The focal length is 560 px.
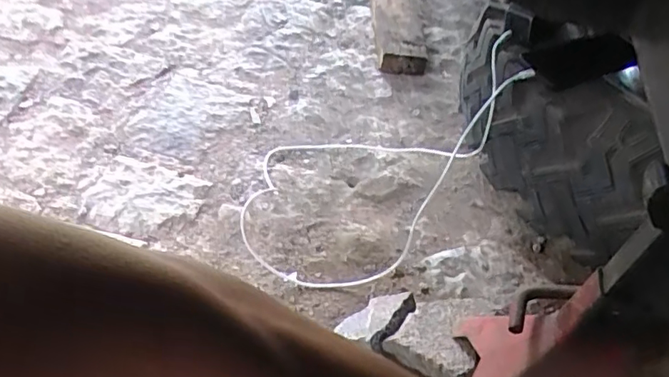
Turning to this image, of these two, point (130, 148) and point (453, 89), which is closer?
point (130, 148)

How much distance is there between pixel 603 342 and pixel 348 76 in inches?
31.20

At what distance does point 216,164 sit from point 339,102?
296 mm

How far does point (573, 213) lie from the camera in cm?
73.9

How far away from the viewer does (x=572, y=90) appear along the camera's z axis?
74.3cm

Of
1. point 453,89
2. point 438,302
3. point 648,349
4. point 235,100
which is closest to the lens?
point 648,349

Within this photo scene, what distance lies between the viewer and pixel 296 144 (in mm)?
975

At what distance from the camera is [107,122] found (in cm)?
93.3

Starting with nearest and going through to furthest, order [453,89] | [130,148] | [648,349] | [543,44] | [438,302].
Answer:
[648,349], [438,302], [543,44], [130,148], [453,89]

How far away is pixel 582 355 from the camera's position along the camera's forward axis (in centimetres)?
50.4

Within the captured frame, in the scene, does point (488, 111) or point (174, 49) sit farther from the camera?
point (174, 49)

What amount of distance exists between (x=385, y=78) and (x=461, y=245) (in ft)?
1.407

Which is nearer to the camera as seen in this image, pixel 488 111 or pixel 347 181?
pixel 488 111

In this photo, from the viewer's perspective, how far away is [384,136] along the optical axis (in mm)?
1037

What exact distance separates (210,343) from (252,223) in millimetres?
666

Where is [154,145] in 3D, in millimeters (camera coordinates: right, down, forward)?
(-295, -71, 922)

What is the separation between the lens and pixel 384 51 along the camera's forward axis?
116.3cm

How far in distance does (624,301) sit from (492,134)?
422 millimetres

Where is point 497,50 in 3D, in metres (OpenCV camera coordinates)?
(0.234, -0.198, 0.809)

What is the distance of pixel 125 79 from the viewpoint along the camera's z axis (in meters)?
0.974

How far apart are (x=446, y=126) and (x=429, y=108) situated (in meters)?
0.116

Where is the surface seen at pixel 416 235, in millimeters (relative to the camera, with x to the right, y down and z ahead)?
(127, 74, 876)

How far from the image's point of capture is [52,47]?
39.48 inches
